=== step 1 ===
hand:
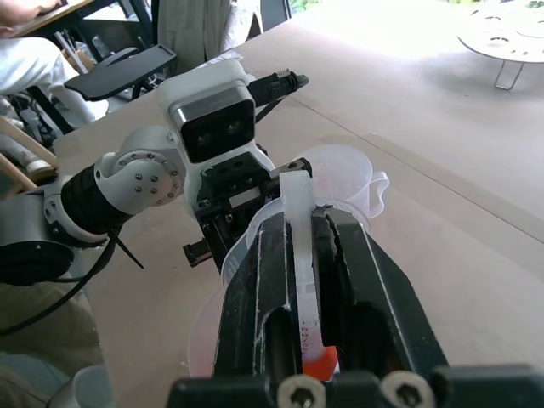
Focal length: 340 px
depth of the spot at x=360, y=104 52.0 cm
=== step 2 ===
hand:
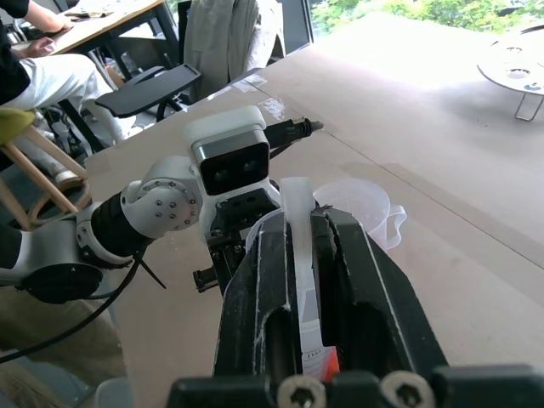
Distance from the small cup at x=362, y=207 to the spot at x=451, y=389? 30.1 cm
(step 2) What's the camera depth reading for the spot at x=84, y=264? 31.6 cm
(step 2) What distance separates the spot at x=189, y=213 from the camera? 30.3 cm
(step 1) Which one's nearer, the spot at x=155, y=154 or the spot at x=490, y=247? The spot at x=155, y=154
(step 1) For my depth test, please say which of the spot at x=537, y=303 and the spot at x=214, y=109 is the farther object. The spot at x=537, y=303
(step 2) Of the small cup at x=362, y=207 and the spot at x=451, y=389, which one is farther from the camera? The small cup at x=362, y=207
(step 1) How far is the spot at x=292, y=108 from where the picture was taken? 55.9 cm
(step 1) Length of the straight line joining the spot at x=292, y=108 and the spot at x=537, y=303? 41.6 cm
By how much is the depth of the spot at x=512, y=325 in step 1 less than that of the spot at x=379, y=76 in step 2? 37.5 cm
